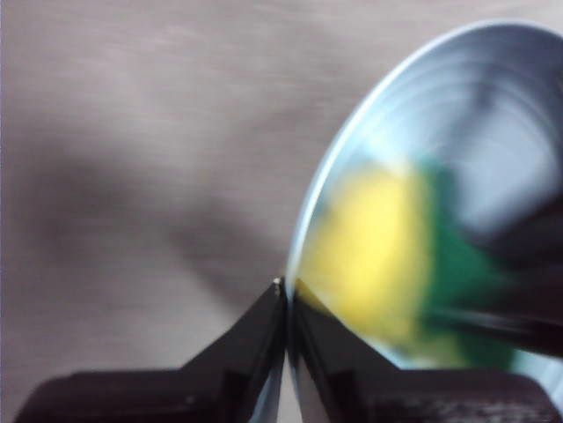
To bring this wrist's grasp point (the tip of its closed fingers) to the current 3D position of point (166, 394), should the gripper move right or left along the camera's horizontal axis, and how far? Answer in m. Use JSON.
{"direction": "left", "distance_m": 0.016}

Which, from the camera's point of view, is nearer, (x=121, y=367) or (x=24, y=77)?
(x=121, y=367)

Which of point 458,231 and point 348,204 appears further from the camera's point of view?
point 458,231

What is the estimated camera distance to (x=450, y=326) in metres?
0.175

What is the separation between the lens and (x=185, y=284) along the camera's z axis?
0.856 ft

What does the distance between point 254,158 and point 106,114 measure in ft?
0.358

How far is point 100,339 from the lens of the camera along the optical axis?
237 mm

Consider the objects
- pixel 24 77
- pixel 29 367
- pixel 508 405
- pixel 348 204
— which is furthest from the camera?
pixel 24 77

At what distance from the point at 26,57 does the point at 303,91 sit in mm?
208

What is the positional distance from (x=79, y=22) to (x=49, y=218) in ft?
0.514

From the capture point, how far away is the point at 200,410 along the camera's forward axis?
0.171ft

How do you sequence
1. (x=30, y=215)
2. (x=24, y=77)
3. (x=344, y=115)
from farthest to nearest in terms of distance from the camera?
(x=344, y=115), (x=24, y=77), (x=30, y=215)

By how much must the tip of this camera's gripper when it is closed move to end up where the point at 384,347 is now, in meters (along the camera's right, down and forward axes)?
(0.039, 0.028, 0.029)

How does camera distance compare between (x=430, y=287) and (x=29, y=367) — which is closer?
(x=430, y=287)

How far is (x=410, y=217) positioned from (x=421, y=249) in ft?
0.051

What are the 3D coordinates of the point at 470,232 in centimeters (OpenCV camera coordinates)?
(8.4, 0.9, 18.6)

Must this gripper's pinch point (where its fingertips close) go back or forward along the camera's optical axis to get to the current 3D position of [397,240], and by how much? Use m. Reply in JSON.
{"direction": "forward", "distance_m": 0.035}

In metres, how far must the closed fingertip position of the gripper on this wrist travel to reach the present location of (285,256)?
0.156

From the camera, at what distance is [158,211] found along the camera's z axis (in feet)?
0.889

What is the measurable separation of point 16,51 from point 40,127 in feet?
0.207

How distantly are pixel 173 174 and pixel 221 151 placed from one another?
4.1 cm

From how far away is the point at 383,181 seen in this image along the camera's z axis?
6.53 inches

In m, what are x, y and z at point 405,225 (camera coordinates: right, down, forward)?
(0.050, 0.006, 0.170)

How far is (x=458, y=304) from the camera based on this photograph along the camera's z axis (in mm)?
177

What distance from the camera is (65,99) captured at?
280 mm

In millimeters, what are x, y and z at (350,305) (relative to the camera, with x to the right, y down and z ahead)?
(24, 37, 157)

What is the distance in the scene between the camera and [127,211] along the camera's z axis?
0.265 metres
